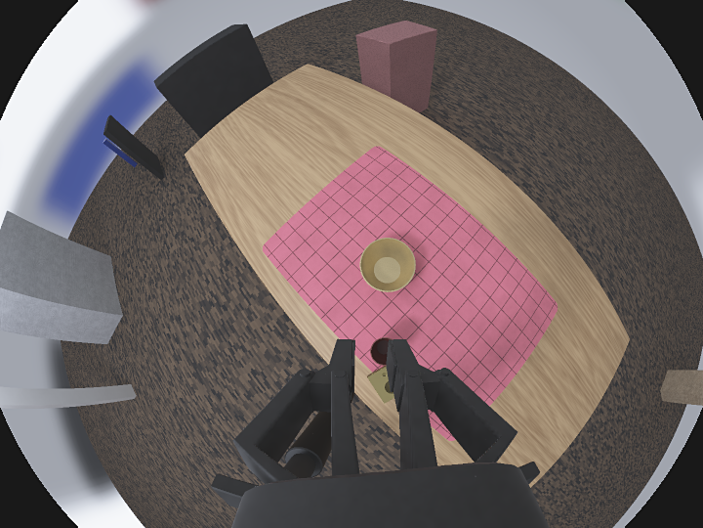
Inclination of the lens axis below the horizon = 74°
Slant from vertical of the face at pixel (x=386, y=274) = 90°
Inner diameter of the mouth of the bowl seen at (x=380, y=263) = 102mm
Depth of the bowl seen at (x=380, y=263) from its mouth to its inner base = 49mm
